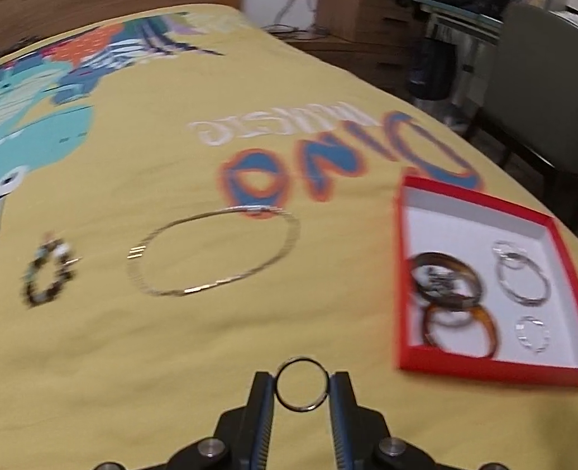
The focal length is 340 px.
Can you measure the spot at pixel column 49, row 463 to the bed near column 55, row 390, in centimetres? 5.7
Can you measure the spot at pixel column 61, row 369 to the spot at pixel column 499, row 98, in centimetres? 120.7
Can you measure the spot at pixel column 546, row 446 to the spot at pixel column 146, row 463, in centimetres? 29.5
